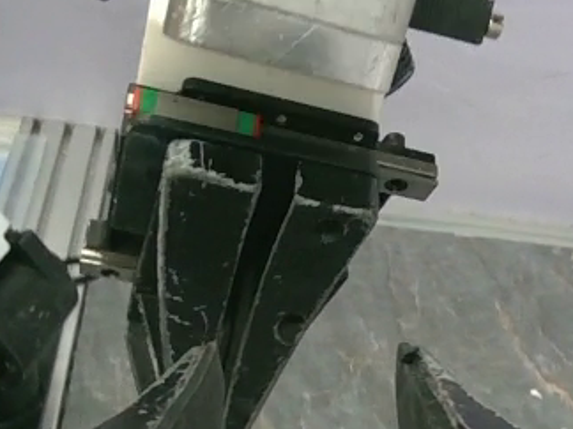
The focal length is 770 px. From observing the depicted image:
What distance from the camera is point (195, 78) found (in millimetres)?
173

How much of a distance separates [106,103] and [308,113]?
607mm

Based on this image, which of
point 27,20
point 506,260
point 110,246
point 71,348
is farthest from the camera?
point 506,260

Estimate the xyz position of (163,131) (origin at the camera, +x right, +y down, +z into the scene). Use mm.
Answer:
(-27, -18, 176)

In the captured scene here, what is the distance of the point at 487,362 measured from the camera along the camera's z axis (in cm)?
64.9

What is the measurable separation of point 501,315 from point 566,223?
23.4cm

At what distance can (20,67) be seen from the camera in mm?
726

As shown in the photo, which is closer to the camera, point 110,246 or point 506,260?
point 110,246

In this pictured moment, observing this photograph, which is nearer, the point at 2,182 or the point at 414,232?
the point at 2,182

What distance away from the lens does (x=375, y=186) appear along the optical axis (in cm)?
18.3

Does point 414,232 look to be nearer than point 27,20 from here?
No

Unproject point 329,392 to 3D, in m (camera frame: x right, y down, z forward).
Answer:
(0.035, 0.142, 0.597)

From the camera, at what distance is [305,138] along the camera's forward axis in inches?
7.18

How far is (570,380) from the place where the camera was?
650mm

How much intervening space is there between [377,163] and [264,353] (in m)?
0.058

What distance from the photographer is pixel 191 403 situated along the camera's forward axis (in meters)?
0.115

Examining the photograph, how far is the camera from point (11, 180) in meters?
0.699

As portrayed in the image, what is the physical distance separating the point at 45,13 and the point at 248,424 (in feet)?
1.863

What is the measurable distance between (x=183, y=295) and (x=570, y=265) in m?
0.642

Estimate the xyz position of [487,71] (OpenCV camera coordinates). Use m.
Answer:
(0.191, -0.135, 0.729)

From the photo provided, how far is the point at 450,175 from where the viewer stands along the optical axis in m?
0.821

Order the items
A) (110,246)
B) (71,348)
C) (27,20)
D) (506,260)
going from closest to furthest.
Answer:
(110,246) < (71,348) < (27,20) < (506,260)
